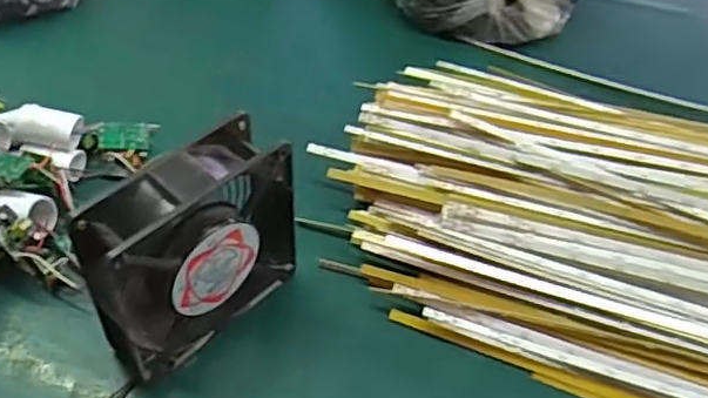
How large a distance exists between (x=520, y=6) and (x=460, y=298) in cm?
30.3

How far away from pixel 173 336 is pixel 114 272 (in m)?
0.085

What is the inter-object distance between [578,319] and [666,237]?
0.071m

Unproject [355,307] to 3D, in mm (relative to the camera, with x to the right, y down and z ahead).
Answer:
(-1, 66, 435)

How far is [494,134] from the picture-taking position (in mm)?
474

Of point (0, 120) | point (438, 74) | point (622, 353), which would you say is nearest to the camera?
point (622, 353)

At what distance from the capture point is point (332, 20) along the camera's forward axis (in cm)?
68.2

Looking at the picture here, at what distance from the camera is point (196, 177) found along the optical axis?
341 millimetres

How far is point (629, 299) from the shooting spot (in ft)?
1.397

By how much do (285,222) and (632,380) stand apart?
0.207 metres

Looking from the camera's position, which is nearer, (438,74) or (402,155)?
(402,155)

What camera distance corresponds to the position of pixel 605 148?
47.2 cm

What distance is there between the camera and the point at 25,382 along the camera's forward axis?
387 mm

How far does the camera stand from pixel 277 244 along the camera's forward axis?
419 mm

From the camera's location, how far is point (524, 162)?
46.1 cm

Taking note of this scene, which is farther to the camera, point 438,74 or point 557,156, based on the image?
point 438,74

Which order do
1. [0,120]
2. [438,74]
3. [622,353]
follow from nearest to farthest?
[622,353], [0,120], [438,74]

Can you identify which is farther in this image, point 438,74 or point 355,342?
point 438,74

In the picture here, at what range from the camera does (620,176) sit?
0.459 metres

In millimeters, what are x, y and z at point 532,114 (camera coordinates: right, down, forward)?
(118, -58, 483)

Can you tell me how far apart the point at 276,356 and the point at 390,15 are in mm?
371

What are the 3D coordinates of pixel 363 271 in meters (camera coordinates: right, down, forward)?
(0.004, 0.045, 0.441)

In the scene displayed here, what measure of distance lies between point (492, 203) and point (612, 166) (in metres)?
0.080
